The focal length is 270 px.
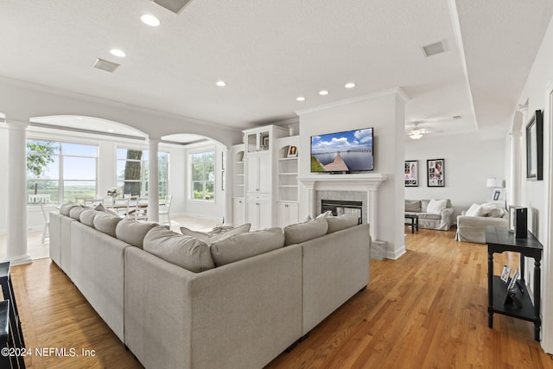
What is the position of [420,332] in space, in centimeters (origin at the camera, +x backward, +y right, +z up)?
(-216, 116, -119)

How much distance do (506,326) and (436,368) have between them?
3.39 feet

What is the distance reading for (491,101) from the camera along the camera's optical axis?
13.1 ft

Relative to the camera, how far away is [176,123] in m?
5.82

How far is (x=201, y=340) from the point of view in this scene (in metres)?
1.31

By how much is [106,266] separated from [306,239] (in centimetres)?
158

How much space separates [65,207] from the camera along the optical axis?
11.9ft

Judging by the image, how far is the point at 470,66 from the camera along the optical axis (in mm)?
2818

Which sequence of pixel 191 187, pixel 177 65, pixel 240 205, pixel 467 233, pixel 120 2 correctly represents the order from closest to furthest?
pixel 120 2 → pixel 177 65 → pixel 467 233 → pixel 240 205 → pixel 191 187

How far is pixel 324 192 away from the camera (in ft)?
16.4

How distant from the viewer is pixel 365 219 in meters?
4.46

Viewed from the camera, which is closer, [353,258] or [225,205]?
[353,258]

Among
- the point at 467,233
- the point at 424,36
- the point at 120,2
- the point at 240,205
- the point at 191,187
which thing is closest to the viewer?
the point at 120,2

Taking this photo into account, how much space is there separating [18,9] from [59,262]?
2.88 m

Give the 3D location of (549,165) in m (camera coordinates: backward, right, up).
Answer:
(-1.91, 1.95, 0.14)

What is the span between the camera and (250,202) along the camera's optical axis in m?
6.53

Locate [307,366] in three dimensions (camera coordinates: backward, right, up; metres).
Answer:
(-1.74, 0.20, -1.18)

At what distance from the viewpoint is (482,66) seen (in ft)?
9.17

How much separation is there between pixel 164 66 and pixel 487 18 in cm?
325

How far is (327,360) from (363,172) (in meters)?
3.28

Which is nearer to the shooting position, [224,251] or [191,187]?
[224,251]

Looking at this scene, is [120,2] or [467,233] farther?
[467,233]

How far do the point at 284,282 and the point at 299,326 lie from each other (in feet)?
1.32
